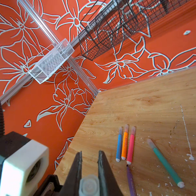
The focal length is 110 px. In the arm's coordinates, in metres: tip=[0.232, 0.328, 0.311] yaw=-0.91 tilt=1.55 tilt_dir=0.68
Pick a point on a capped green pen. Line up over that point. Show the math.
Capped green pen: at (164, 163)
Where the gripper would land: (88, 157)
Gap right in the image ≈ 0.025 m
Gap up in the image ≈ 0.120 m, ignoring height (the point only appears below the landing spot because of the viewpoint)
Image right, in the arm's axes = (cos(yaw), sin(yaw)) = (cos(-0.91), sin(-0.91)) = (0.614, -0.790)
Image up, in the arm's axes = (-sin(yaw), cos(yaw)) = (0.790, 0.614)
Move = gap right × image right + gap up × image up = 0.025 × (0.614, -0.790) + 0.120 × (0.790, 0.614) = (0.110, 0.054) m
New position = tip + move = (0.232, 0.328) + (0.110, 0.054) = (0.342, 0.382) m
Length of the move = √(0.110² + 0.054²) = 0.123 m
Lined up before the move (within 0.02 m)? 0.123 ≥ 0.02, so no
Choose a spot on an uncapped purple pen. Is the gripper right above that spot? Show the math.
Uncapped purple pen: at (130, 179)
Where the gripper would land: (88, 157)
Gap right in the image ≈ -0.083 m, ignoring height (the point only appears right of the landing spot because of the viewpoint)
Gap up in the image ≈ 0.115 m, ignoring height (the point only appears below the landing spot because of the viewpoint)
Image right, in the arm's axes = (cos(yaw), sin(yaw)) = (cos(-0.91), sin(-0.91)) = (0.614, -0.790)
Image up, in the arm's axes = (-sin(yaw), cos(yaw)) = (0.790, 0.614)
Move = gap right × image right + gap up × image up = -0.083 × (0.614, -0.790) + 0.115 × (0.790, 0.614) = (0.040, 0.136) m
New position = tip + move = (0.232, 0.328) + (0.040, 0.136) = (0.272, 0.464) m
Length of the move = √(0.040² + 0.136²) = 0.142 m
Lined up (within 0.02 m)? 0.142 ≥ 0.02, so no
